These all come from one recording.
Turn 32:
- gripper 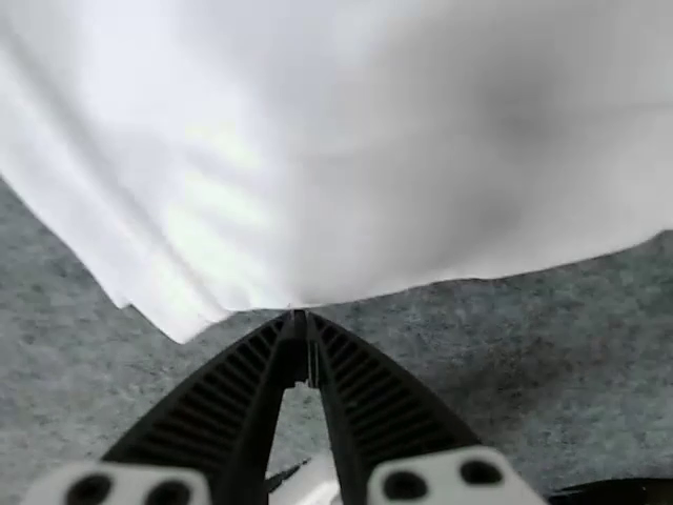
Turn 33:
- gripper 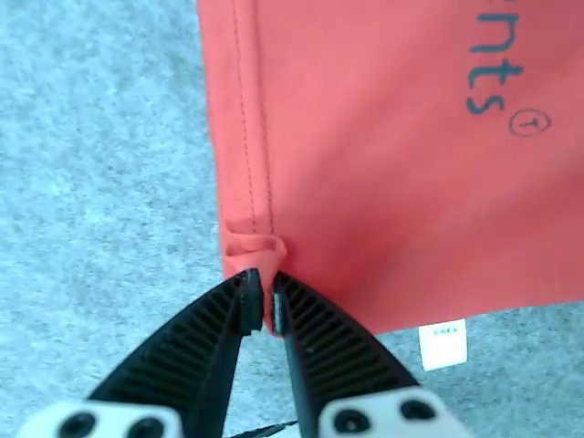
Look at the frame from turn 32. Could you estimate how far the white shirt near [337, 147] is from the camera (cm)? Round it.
approximately 12 cm
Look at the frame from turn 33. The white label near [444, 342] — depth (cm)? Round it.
approximately 19 cm
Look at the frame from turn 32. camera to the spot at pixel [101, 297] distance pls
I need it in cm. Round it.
approximately 15 cm
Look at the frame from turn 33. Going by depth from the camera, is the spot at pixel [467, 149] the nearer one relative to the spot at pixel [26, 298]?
yep
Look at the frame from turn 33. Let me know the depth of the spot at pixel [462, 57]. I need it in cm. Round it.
approximately 13 cm
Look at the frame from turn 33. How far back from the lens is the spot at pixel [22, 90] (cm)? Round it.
approximately 14 cm
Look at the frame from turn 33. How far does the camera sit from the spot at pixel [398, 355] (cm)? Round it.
approximately 20 cm
